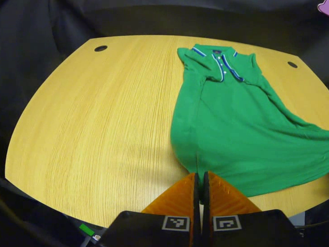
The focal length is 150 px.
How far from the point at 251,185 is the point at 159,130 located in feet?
0.679

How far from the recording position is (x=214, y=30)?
0.465 metres

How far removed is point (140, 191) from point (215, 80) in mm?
342

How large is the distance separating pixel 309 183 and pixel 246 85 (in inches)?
13.71

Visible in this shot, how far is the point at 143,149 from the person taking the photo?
0.254 metres

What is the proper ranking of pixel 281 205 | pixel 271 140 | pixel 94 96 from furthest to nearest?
1. pixel 94 96
2. pixel 271 140
3. pixel 281 205

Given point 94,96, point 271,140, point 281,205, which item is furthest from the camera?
point 94,96

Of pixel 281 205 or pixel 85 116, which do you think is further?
pixel 85 116

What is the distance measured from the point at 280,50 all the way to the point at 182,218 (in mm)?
837

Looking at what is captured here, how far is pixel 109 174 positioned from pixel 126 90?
224mm

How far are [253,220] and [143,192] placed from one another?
0.193 metres

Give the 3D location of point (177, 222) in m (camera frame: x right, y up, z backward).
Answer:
(0.002, -0.064, -0.064)

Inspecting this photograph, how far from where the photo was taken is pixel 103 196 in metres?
0.207

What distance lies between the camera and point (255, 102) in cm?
30.7

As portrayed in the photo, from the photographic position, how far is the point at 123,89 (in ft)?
1.152

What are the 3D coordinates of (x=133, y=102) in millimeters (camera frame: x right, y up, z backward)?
(-72, 54, -323)

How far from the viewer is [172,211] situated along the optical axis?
0.083 meters

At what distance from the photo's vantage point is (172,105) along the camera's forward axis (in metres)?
0.312

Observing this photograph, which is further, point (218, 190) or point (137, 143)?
point (137, 143)

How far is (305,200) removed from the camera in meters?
0.153

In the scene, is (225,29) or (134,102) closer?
(134,102)

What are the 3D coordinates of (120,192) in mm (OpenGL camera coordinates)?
(-82, -130, -214)

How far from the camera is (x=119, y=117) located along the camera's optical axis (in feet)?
0.978
